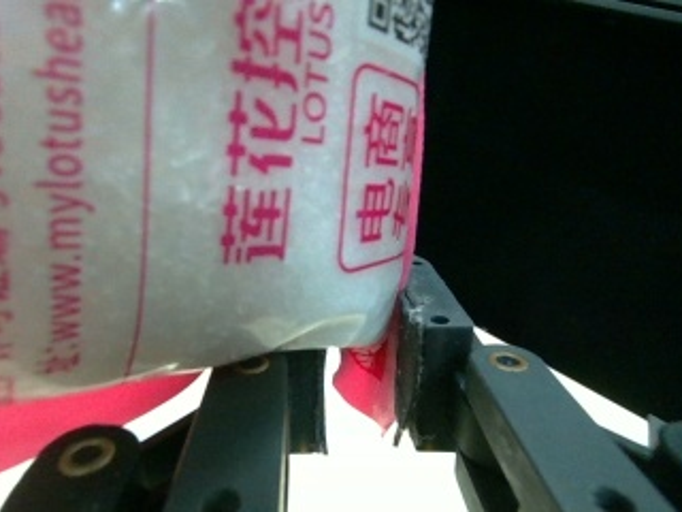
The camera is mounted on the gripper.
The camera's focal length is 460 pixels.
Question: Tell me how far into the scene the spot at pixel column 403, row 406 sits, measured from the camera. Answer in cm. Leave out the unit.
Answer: 8.3

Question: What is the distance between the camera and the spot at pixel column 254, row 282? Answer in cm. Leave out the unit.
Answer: 6.2

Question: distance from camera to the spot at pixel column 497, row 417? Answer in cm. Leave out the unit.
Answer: 6.5

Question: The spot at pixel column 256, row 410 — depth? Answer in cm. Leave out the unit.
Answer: 6.1

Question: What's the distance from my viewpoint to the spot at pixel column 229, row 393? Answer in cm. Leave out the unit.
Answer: 6.4

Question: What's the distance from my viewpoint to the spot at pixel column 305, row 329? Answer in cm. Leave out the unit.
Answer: 7.1

